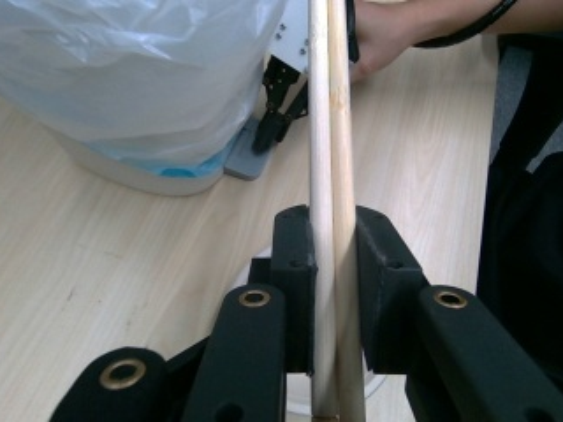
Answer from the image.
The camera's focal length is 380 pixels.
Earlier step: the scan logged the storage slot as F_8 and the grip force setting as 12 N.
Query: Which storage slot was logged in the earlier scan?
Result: The storage slot logged was F_8.
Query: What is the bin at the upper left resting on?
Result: on the light wood-look tabletop
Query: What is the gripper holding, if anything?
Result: The gripper is holding two thin, light wooden sticks side by side.
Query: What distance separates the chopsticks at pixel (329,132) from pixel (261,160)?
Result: 27.7 cm
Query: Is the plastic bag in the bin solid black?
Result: No, the plastic bag is whitish and translucent, not black.
